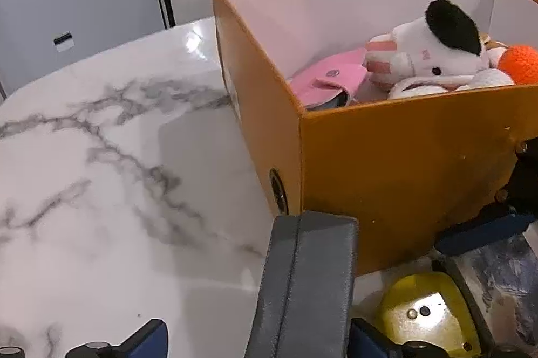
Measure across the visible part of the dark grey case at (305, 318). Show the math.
Actual size ≈ 3.3 cm
Opposite edges: (256, 310), (349, 326)
Apparent size = √((349 − 256)² + (326 − 310)²) = 94 px
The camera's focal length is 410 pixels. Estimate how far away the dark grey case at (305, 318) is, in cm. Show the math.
Distance = focal length × actual size ÷ apparent size = 410 × 3.3 ÷ 94 = 14.4 cm
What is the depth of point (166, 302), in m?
0.23
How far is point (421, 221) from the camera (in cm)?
19.9
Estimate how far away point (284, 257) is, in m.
0.15
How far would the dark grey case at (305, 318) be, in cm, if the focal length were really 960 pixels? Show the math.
Distance = focal length × actual size ÷ apparent size = 960 × 3.3 ÷ 94 = 33.7 cm
